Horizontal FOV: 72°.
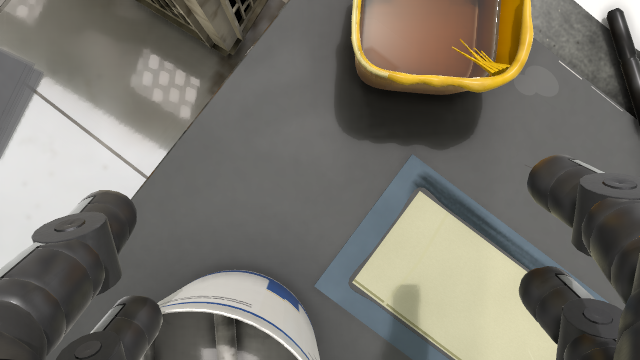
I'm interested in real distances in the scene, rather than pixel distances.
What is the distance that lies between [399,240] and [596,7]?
0.638ft

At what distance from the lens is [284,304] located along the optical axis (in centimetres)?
21.9

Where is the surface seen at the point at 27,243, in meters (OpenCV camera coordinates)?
(-0.269, 0.058, 0.401)

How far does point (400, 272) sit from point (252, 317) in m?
0.128

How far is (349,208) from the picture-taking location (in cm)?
26.9

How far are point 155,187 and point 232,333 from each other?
98 mm

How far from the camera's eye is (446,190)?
270 mm

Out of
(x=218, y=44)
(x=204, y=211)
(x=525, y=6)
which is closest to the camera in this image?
(x=525, y=6)

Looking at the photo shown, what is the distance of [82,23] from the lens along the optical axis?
40.6cm

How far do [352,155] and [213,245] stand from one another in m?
0.101

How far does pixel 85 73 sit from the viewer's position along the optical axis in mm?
405

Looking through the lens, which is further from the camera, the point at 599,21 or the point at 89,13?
the point at 89,13

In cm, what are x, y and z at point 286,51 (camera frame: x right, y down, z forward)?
(-2.1, -7.9, 26.9)

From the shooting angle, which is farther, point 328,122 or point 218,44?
point 218,44

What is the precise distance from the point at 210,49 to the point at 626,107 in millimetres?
334

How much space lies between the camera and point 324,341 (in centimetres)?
26.7

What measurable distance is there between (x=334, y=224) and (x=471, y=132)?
103 mm

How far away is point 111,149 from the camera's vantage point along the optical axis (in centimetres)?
40.6

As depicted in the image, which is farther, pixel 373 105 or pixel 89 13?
pixel 89 13

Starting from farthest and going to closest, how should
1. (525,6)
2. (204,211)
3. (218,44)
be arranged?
1. (218,44)
2. (204,211)
3. (525,6)

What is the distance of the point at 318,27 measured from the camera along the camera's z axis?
0.270 meters

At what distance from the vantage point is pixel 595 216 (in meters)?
0.094

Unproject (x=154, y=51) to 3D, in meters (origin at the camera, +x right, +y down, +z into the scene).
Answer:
(-0.154, -0.120, 0.408)
